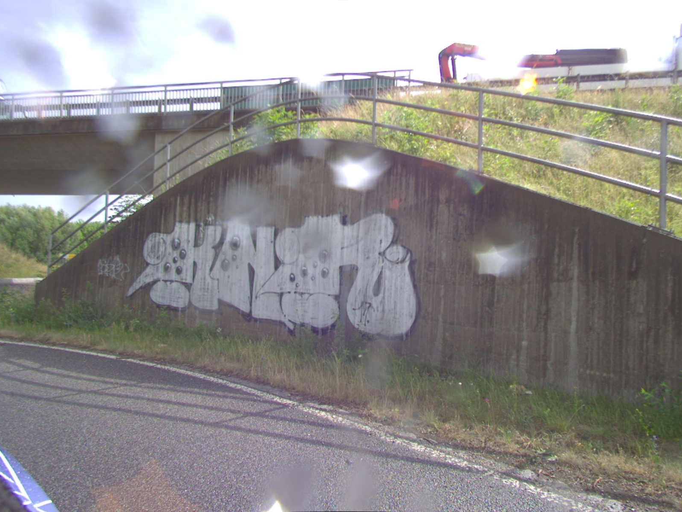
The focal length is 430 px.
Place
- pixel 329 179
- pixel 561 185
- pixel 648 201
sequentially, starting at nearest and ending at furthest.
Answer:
pixel 648 201
pixel 561 185
pixel 329 179

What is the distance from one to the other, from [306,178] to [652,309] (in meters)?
5.43

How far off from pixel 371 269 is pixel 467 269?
62.8 inches

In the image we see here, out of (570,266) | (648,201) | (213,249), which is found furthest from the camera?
(213,249)

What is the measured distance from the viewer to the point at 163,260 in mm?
9585

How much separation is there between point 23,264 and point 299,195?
36160 mm

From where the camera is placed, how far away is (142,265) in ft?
32.2

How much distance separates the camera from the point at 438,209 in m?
6.15

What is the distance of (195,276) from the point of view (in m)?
9.10

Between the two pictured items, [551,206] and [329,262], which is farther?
[329,262]

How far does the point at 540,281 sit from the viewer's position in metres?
5.15

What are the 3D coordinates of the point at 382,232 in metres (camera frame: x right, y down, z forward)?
(0.66, -0.36, 6.71)

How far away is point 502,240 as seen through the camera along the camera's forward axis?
5510mm

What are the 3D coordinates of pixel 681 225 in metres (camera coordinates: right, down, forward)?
(4.06, -0.35, 5.02)

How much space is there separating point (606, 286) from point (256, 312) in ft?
19.0

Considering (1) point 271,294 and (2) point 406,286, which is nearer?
(2) point 406,286

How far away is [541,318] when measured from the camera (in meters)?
5.14

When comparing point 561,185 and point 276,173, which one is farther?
point 276,173

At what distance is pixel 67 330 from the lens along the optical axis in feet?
25.7

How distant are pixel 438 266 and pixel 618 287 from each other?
2196 millimetres

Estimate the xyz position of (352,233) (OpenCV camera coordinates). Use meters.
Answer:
(0.19, -0.36, 7.06)

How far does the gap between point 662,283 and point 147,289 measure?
9.39m

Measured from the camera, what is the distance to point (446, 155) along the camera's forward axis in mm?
6667
